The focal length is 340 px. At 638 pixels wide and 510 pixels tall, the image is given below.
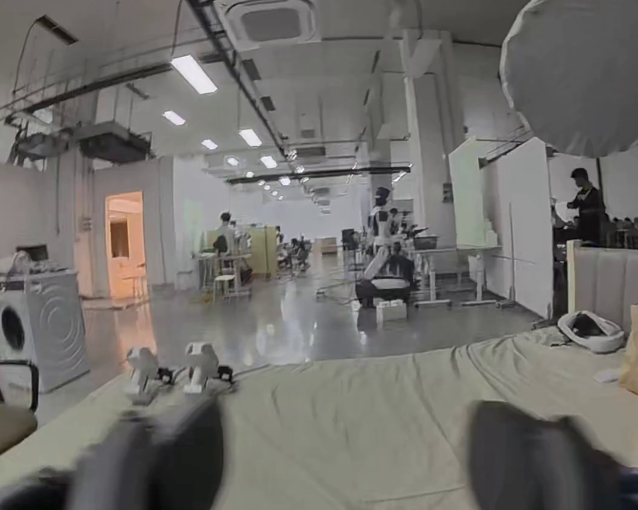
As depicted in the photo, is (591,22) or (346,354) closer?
(591,22)

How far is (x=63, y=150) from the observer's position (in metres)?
6.043

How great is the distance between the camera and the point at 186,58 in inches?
150.65

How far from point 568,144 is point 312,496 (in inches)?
65.81

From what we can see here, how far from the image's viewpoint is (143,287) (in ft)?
22.658

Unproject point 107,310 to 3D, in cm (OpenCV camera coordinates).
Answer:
(-382.2, 98.2, 544.2)

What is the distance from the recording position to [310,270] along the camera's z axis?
7314 millimetres

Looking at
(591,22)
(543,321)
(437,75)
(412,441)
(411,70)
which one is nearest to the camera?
(412,441)

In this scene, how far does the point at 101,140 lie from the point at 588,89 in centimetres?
749.3

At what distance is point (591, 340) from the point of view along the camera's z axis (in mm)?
930

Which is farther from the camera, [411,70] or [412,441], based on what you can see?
[411,70]

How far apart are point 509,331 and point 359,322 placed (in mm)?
1698

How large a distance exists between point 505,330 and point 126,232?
748.9 centimetres

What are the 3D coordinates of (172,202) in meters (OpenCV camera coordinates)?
(-3.126, -1.109, 6.896)

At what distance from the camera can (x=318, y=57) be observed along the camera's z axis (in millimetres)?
6863

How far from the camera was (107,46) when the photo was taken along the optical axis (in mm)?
5195

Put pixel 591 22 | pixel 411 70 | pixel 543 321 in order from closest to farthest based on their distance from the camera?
pixel 591 22 → pixel 543 321 → pixel 411 70

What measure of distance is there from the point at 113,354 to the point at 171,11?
548.0 cm

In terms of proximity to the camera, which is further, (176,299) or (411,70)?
(176,299)

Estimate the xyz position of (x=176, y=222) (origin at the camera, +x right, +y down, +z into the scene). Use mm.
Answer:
(-3036, -673, 6931)

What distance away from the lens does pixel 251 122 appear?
25.185ft

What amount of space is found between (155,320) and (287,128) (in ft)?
18.027

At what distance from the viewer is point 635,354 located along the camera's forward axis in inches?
24.06
